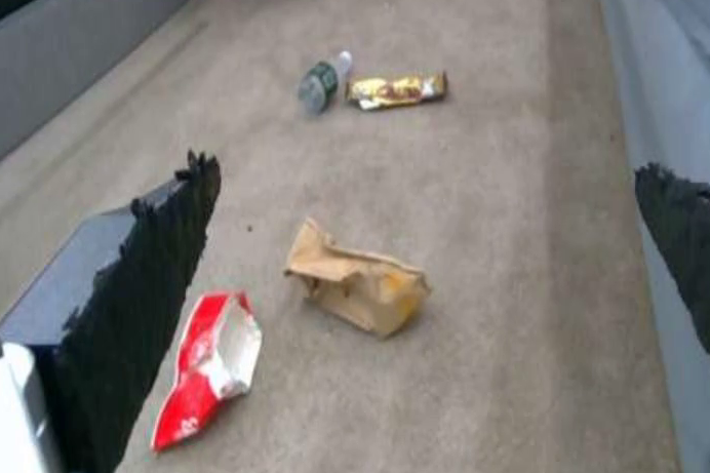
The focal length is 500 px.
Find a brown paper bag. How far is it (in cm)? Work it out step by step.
Position in the image: (373, 290)
Opposite edges: (290, 252), (415, 310)
Size in pixels = √((415 − 290)² + (310 − 252)²) = 138 px
True size ≈ 17.1 cm
Depth = focal length × true size ÷ size in pixels = 500 × 17.1 ÷ 138 = 62.0 cm
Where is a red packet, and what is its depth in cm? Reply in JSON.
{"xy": [223, 334], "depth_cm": 58.0}
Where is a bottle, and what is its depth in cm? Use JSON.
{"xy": [318, 85], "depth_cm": 99.9}
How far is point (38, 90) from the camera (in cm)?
113.3
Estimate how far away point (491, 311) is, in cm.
63.6
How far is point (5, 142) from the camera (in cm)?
106.4
